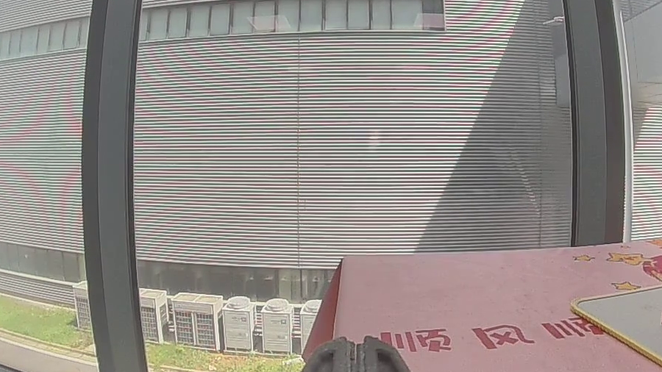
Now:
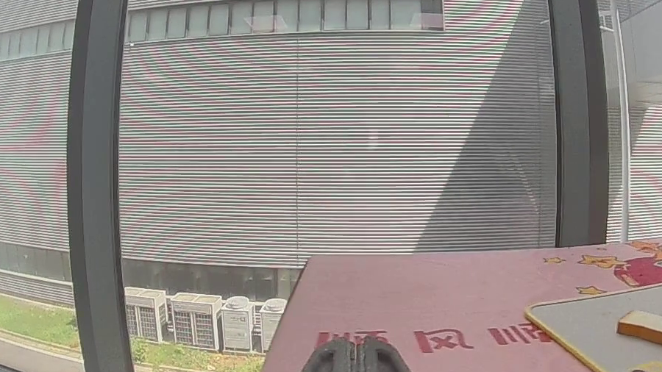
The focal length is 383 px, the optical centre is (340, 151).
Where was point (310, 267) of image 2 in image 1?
[348, 268]
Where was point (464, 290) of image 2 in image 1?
[506, 288]
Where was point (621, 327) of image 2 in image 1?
out of view
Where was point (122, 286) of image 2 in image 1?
[136, 287]
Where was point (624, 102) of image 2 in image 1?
[627, 103]
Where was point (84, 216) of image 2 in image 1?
[99, 217]
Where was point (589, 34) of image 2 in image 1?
[606, 36]
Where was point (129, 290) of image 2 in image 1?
[144, 291]
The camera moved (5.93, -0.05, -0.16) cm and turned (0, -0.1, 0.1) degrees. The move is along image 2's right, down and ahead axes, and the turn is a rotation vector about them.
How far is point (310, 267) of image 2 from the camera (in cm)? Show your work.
Same point in image 1: (348, 268)
Lens distortion: small
With the camera's turn undone = (348, 268) rotated by (0, 0.1, -0.1) degrees = (349, 268)
Parallax in x = 349 - 310 = 39 px
Pixels from centre = 349 - 340 = 9 px
Depth = (focal length * move right - pixels from centre * move ahead) / parallax = (383 * 5.93 - 9 * (-0.16)) / 39 = (2271.19 - (-1.44)) / 39 = 2272.63 / 39 = 58.3 cm
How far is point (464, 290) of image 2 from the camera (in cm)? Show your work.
Same point in image 1: (506, 288)
Lens distortion: too large to triangulate
Depth ~ 46.2 cm
